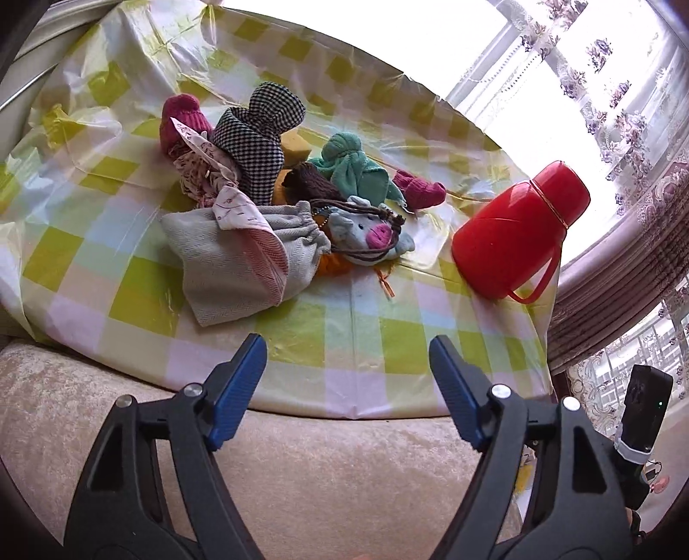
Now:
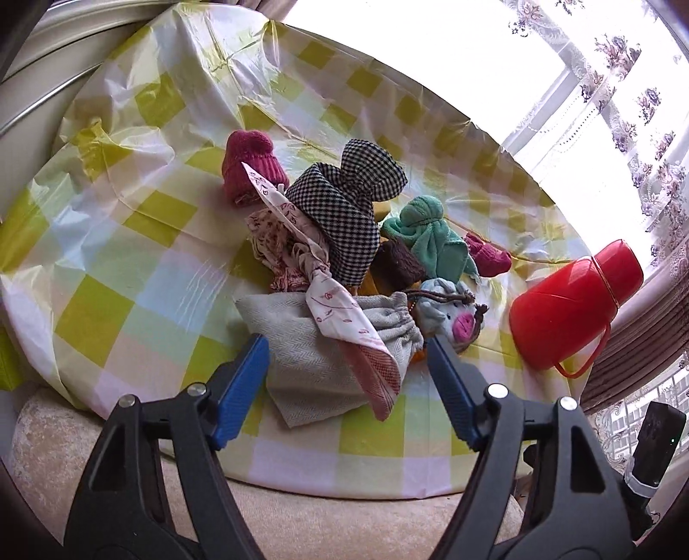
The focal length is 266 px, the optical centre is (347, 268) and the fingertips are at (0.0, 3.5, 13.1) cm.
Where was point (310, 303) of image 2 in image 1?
[214, 209]
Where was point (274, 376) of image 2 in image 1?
[186, 275]
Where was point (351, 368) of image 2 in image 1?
[245, 255]
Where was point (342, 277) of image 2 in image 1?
[252, 195]
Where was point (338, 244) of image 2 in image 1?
[245, 166]
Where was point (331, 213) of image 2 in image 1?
[239, 142]
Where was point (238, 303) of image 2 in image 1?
[161, 222]
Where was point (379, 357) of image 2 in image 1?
[264, 238]
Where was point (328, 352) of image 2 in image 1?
[227, 244]
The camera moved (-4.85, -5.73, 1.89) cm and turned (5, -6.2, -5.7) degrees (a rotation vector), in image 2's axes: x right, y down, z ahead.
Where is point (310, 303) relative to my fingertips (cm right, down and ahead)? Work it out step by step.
Same point in image 1: (214, 209)
Lens distortion: too large to triangulate
Depth ≈ 16.2 cm
Right of the camera = (x - centre x) × depth / focal length = (310 - 347) × 16.2 / 266 = -2.3 cm
Down from the camera = (y - centre y) × depth / focal length = (303 - 268) × 16.2 / 266 = 2.1 cm
From the fingertips = (right, down, depth) - fingertips = (-2.3, 2.1, 16.2) - (0.0, 3.5, 13.1) = (-2.3, -1.4, 3.1) cm
Between the fingers? no
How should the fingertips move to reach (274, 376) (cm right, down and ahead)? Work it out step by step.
Same point in image 1: (186, 275)
Lens distortion: too large to triangulate
Depth ≈ 14.7 cm
Right of the camera ≈ -4.4 cm
Down from the camera ≈ 6.5 cm
From the fingertips = (right, down, depth) - fingertips = (-4.4, 6.5, 14.7) - (0.0, 3.5, 13.1) = (-4.4, 3.0, 1.6) cm
Between the fingers? no
